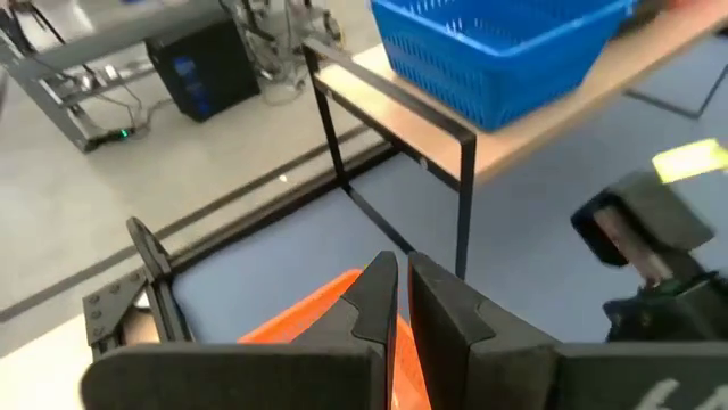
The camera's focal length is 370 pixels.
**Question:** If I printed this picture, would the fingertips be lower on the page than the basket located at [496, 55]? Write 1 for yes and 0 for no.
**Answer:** 1

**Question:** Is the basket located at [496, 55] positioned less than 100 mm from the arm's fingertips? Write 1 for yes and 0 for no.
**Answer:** 0

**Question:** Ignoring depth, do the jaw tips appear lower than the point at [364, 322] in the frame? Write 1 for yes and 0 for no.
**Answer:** 0

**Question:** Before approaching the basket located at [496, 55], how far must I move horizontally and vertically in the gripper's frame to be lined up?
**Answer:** 62 mm to the right and 66 mm up

